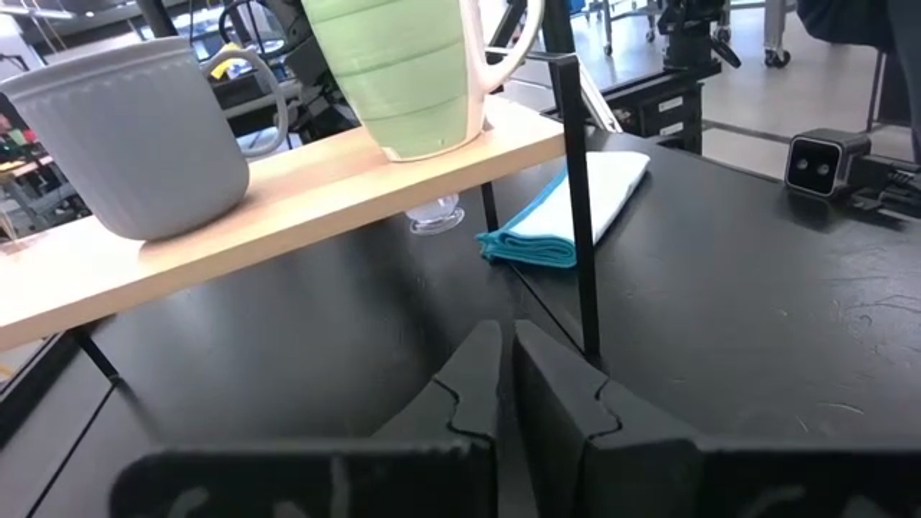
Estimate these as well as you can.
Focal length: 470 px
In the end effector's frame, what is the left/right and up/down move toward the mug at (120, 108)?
It's 17.2 centimeters left and 5.0 centimeters up.
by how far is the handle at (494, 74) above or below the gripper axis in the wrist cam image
Just 6.6 centimeters up.
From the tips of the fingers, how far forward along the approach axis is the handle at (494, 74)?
Still 17.6 centimeters.
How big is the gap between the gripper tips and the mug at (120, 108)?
I'd put it at 22.1 centimeters.
